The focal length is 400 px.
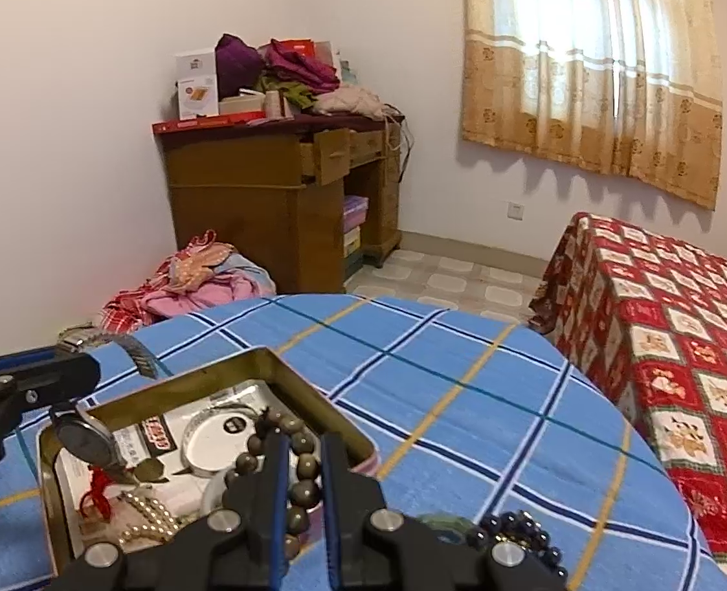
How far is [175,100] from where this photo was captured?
4.146 feet

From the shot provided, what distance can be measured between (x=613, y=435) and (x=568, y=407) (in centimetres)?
5.1

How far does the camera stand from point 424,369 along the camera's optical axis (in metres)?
0.35

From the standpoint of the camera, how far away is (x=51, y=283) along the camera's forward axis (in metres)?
0.94

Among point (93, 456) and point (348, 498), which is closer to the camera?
point (348, 498)

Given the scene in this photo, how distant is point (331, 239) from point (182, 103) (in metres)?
0.74

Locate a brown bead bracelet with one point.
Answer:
[303, 492]

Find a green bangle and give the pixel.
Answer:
(439, 524)

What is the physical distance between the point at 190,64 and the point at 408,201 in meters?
1.47

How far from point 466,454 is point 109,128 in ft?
4.43

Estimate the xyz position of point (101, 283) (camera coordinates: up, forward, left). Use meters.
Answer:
(0.063, 1.130, 0.875)

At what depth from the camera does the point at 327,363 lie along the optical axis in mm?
359

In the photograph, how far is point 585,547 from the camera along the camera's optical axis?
0.614 feet

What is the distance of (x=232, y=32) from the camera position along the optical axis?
1.44 metres

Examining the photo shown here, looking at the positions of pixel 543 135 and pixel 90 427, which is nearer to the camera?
pixel 90 427

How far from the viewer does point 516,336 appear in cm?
40.6

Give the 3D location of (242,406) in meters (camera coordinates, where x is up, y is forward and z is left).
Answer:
(-0.090, 0.303, 0.098)

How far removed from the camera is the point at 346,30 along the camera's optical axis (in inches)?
75.11
